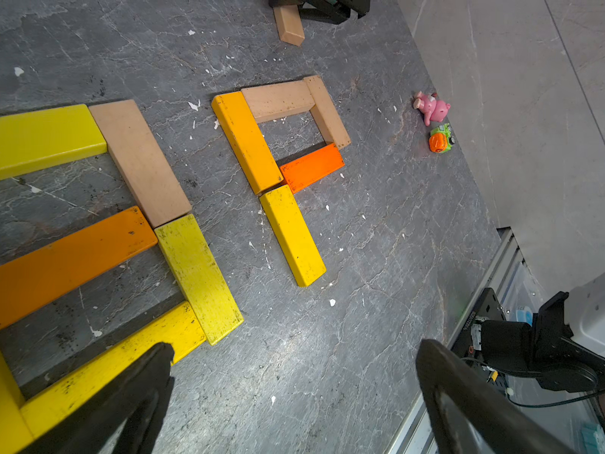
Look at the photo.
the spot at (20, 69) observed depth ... 161 millimetres.
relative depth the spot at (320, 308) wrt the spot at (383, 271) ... -64 millimetres.
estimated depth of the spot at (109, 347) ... 162 millimetres.
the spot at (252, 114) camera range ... 243 millimetres.
